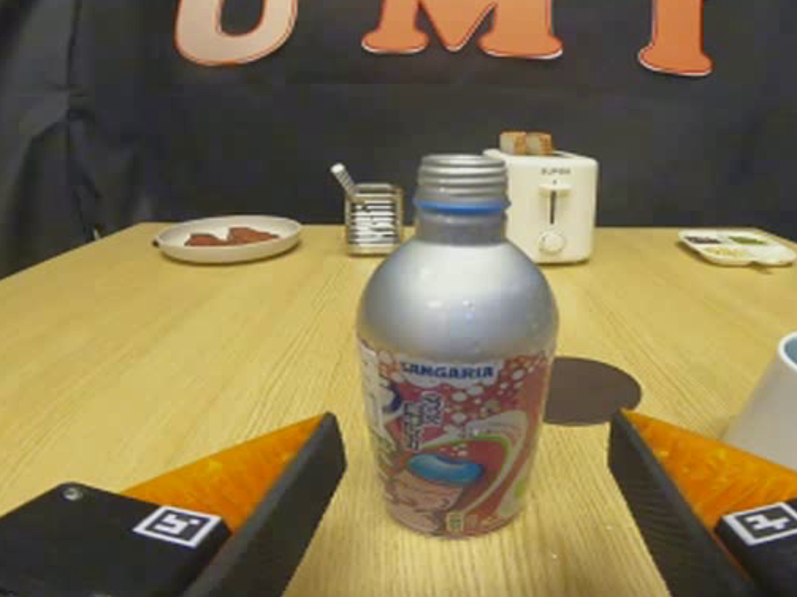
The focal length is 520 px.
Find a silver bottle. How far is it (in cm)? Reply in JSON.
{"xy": [455, 365], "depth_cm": 15.5}
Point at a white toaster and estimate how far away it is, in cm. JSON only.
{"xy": [545, 201], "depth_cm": 61.9}
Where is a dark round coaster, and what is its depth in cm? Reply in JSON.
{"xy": [594, 393], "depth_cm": 31.1}
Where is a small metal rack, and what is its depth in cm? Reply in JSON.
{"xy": [373, 217], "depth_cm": 64.9}
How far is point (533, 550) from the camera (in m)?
0.18
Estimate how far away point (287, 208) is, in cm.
93.6
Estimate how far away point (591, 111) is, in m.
0.87
